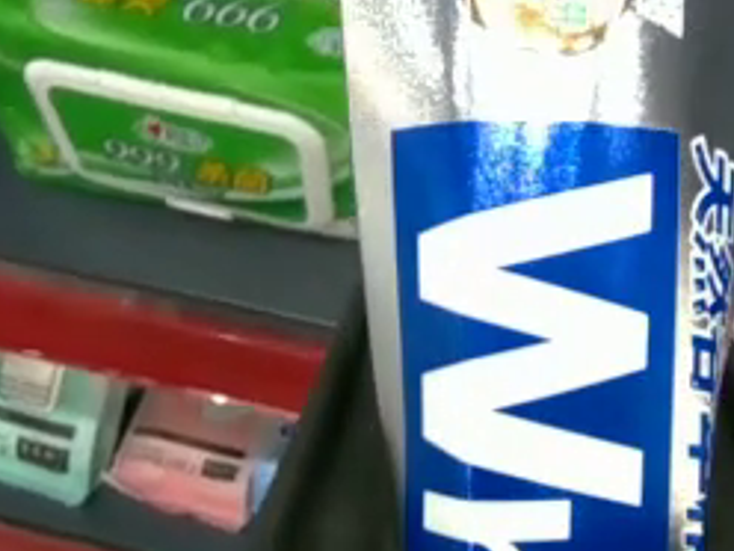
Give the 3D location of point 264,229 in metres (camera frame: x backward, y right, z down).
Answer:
(-0.433, -0.045, -0.019)

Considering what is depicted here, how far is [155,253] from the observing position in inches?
16.77

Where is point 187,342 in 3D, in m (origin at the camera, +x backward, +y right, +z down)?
(-0.413, -0.075, 0.029)

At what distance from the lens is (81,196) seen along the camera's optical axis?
447 millimetres

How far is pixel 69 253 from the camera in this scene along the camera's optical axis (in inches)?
16.79

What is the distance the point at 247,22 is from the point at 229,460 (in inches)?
19.39

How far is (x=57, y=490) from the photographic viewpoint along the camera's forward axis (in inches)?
31.12

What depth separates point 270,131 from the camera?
36.1cm

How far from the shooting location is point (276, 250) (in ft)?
1.397

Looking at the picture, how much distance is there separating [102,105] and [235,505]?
468mm

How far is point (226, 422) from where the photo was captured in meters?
0.799

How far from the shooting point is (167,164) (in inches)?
15.70

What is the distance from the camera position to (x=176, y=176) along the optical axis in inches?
16.00

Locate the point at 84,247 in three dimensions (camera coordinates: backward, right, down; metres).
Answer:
(-0.429, -0.121, -0.011)

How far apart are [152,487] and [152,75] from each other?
499 mm
